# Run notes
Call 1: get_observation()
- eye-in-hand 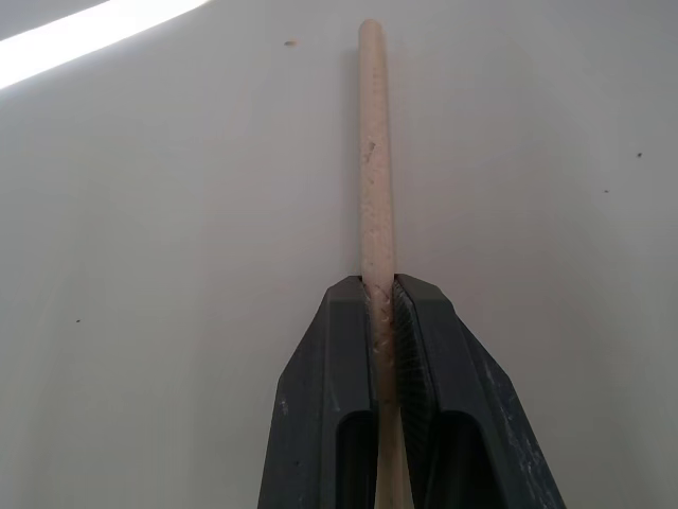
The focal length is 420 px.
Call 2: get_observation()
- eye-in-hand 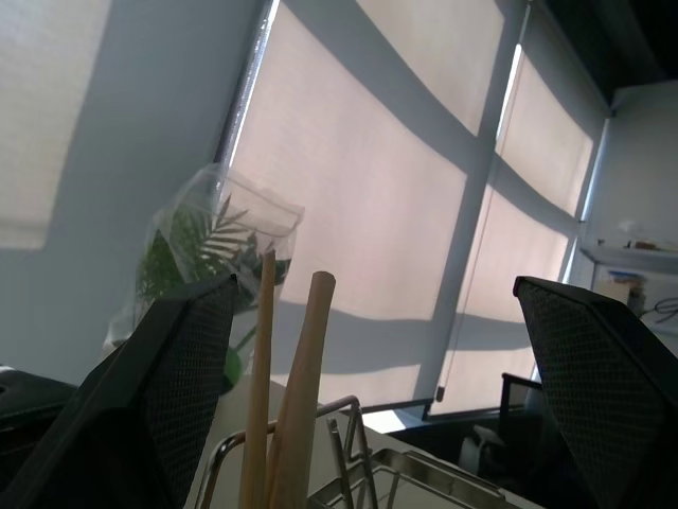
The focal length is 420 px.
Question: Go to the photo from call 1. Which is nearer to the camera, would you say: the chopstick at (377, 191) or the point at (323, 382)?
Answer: the point at (323, 382)

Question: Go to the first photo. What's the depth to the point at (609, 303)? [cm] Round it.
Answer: 10 cm

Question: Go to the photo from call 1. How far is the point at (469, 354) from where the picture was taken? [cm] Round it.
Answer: 7 cm

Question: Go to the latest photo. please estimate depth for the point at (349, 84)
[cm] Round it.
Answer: 117 cm

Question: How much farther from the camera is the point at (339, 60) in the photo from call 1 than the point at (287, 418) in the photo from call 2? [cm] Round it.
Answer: 3 cm

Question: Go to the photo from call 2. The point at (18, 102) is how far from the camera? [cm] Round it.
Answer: 64 cm

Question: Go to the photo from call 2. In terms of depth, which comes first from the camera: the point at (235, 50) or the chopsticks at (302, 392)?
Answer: the chopsticks at (302, 392)

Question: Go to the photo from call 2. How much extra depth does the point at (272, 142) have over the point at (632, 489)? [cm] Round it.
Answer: 97 cm

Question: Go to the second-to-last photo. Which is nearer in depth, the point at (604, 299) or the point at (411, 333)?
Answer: the point at (411, 333)

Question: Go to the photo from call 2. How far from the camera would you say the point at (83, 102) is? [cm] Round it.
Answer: 70 cm

